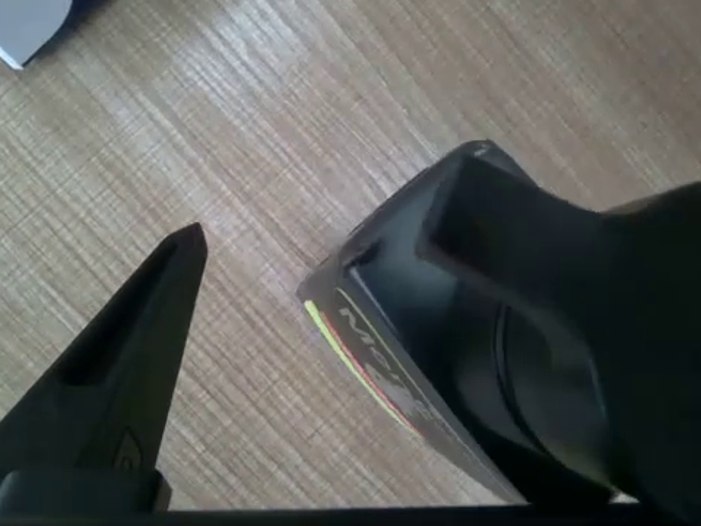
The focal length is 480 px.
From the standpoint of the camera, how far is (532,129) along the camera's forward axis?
17.7cm

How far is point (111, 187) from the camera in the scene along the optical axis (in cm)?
16.1

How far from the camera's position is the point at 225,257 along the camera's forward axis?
6.49 inches

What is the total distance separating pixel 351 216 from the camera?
169 millimetres

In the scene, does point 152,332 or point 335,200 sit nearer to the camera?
point 152,332

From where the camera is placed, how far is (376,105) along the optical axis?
0.561 ft

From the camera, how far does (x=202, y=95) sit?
0.165 metres

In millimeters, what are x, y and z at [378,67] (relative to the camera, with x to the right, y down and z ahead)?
(10, -70, 171)

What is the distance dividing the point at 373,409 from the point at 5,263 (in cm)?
13.4

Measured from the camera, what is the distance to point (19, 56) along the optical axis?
143mm

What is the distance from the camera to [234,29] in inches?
6.55

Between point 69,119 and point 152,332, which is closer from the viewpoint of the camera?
point 152,332

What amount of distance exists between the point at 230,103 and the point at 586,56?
134 millimetres

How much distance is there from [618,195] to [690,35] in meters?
0.070

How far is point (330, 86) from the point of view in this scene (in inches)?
6.68

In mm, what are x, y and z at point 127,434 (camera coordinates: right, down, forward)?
(-37, 29, 80)

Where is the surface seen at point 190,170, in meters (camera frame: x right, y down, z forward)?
(-0.055, -0.032, 0.164)

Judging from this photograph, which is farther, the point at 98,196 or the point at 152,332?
the point at 98,196

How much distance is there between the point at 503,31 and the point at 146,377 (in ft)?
0.552

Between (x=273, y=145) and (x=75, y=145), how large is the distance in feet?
0.219

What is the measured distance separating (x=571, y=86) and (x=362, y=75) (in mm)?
79
